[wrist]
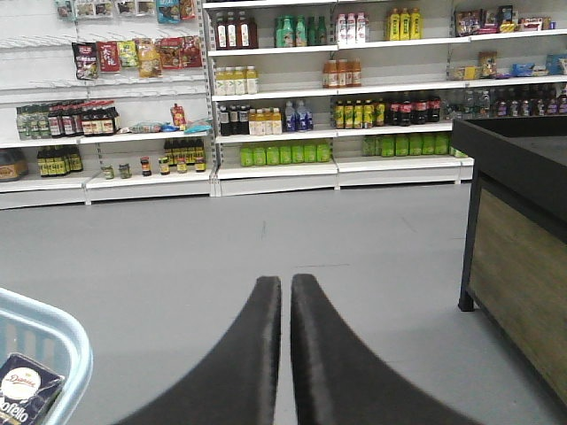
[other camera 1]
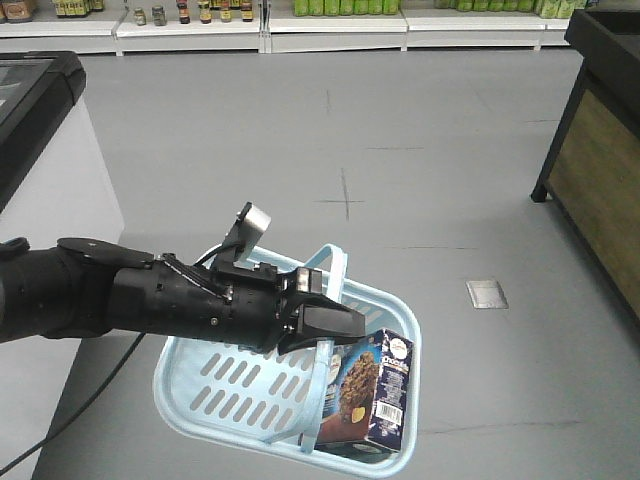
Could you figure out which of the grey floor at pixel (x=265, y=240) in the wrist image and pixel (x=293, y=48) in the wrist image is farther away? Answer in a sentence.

Pixel (x=293, y=48) in the wrist image is farther.

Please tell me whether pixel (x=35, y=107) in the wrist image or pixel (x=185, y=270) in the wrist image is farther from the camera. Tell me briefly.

Farther: pixel (x=35, y=107) in the wrist image

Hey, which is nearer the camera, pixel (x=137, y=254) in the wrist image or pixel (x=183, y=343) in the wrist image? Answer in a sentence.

Pixel (x=183, y=343) in the wrist image is the nearer one.

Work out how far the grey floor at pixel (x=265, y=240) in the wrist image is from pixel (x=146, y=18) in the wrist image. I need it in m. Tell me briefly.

Looks like 1.9 meters.

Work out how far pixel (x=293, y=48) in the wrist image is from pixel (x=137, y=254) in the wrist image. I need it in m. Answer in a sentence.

It comes to 1.7 meters.

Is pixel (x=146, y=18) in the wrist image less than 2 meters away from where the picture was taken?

Nope.

